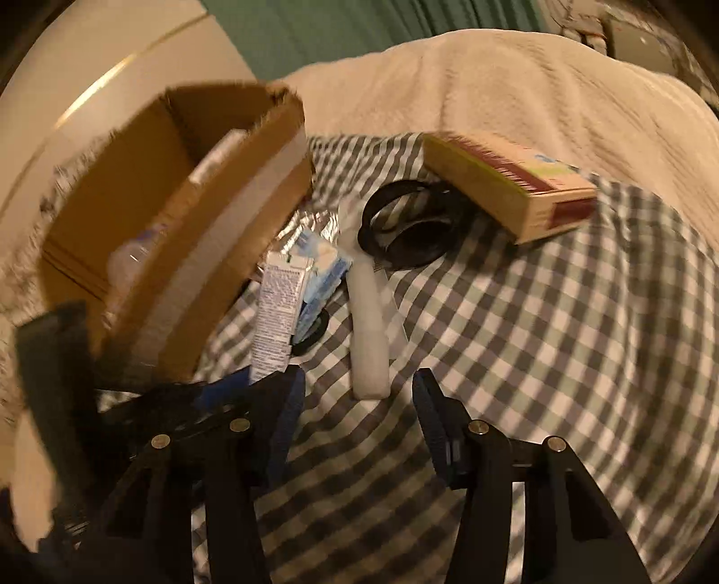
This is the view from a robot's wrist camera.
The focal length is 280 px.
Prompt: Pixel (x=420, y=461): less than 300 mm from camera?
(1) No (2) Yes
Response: 2

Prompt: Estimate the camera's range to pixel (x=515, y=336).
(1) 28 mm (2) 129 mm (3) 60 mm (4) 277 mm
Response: 2

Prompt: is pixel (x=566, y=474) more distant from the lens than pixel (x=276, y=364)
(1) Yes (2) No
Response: 2

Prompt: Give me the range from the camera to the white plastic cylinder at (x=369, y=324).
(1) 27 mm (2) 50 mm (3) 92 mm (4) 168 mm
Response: 4

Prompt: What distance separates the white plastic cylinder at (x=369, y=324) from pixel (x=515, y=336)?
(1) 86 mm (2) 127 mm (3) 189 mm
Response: 1

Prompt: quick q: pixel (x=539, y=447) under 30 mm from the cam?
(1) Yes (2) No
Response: 2

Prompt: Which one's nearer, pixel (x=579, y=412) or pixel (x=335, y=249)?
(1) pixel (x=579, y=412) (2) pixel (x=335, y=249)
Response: 1

